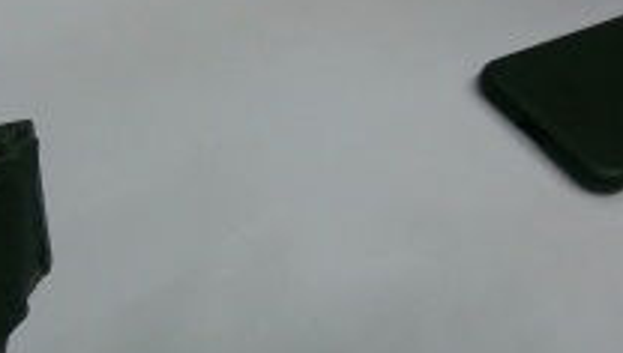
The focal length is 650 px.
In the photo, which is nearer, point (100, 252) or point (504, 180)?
point (100, 252)

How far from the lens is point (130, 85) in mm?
275

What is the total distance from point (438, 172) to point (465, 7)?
4.55 inches

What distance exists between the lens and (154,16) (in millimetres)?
308

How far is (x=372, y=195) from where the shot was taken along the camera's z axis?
240 mm

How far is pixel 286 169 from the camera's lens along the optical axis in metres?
0.247

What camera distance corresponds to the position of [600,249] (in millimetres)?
228

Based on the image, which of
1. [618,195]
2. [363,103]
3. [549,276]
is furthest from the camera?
[363,103]

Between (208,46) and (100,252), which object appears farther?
(208,46)

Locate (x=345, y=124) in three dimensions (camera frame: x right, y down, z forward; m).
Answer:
(0.014, -0.022, 0.265)

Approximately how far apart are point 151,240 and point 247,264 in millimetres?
34

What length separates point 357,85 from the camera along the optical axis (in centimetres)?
28.1

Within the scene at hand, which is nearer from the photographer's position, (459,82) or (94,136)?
(94,136)

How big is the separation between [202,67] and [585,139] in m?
0.161

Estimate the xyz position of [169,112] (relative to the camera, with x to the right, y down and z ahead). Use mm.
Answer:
(-58, -27, 265)

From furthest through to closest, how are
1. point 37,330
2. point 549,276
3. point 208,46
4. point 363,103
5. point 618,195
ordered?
point 208,46
point 363,103
point 618,195
point 549,276
point 37,330

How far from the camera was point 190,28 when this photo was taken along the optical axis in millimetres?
304

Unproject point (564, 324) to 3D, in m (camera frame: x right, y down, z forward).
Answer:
(0.079, 0.046, 0.208)

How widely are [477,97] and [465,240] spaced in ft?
0.256

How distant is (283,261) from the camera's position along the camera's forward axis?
0.720 ft

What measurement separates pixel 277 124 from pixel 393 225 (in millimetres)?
66

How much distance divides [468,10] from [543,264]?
0.494 ft

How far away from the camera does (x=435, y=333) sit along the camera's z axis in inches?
8.07
